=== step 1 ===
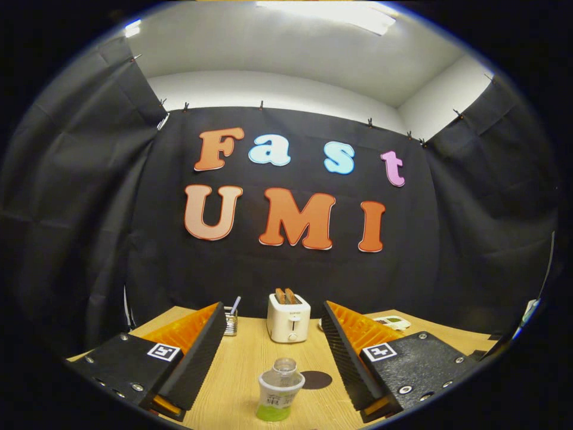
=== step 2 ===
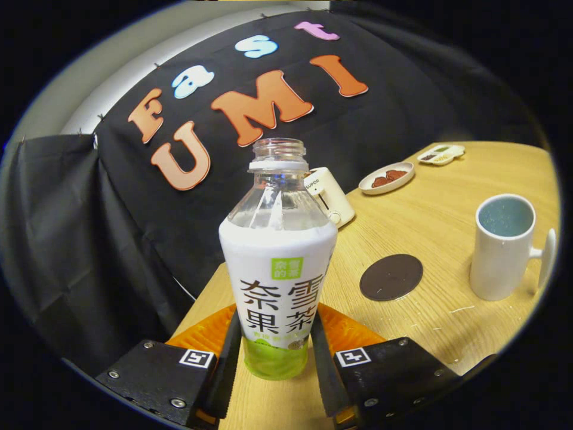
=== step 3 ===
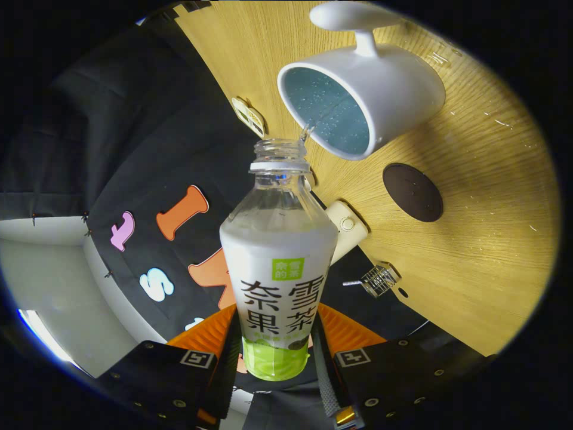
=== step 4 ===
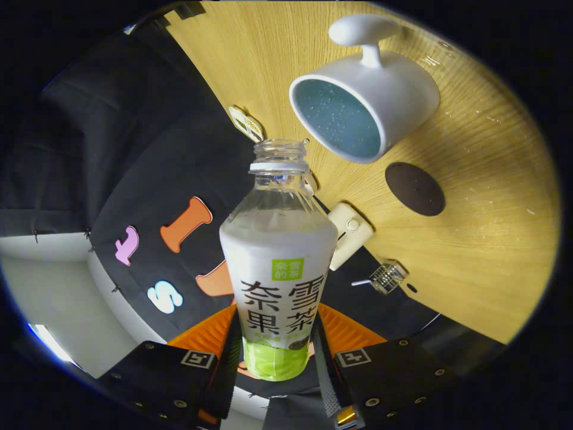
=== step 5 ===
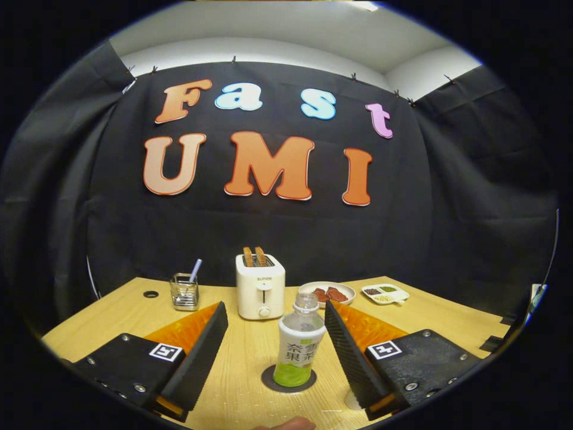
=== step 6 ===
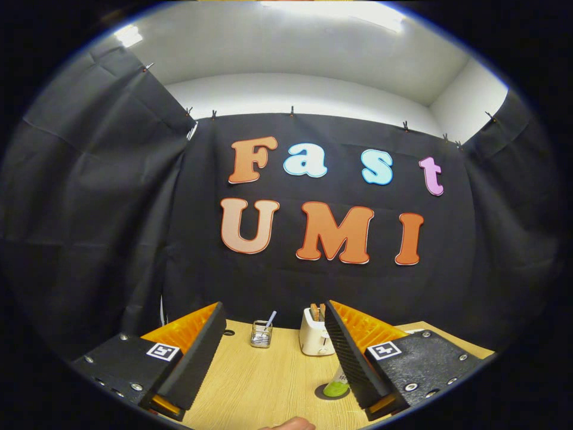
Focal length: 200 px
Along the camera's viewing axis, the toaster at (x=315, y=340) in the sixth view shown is 465 mm out.
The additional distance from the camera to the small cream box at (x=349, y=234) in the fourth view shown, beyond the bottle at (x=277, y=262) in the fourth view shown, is 327 mm.
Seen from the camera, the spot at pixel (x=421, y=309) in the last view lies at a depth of 737 mm.
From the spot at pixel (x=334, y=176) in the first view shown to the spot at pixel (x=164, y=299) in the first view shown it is 1111 mm.
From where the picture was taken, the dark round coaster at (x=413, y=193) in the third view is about 202 mm away.
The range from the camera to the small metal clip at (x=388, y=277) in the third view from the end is 484 mm.
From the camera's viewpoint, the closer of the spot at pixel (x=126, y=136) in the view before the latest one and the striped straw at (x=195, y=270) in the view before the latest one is the striped straw at (x=195, y=270) in the view before the latest one.
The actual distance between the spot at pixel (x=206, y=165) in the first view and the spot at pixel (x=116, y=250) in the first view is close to 661 mm.
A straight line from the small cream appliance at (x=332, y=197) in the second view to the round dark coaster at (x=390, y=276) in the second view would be 249 mm long.
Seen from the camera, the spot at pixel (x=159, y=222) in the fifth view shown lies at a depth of 643 mm.
